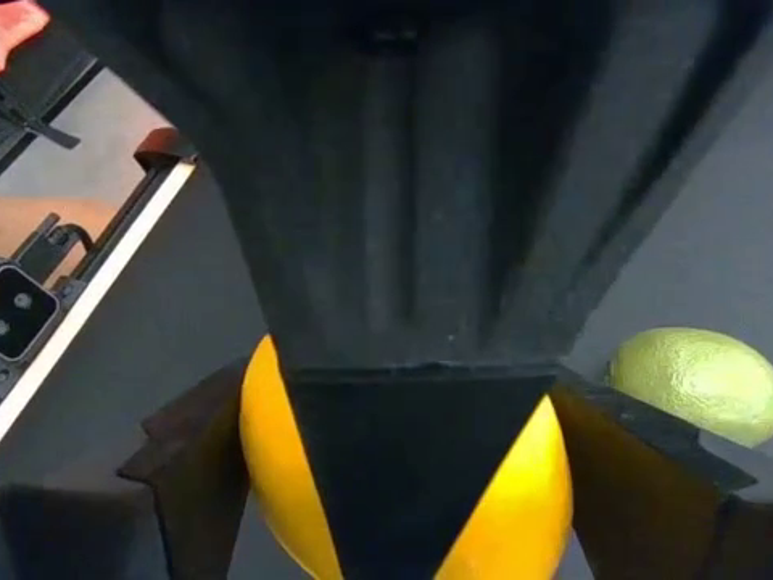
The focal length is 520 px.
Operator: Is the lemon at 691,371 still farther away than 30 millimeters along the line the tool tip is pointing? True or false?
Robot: True.
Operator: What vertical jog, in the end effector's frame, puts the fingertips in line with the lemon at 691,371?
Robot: 33 millimeters down.
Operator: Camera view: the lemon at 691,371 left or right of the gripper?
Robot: Right.
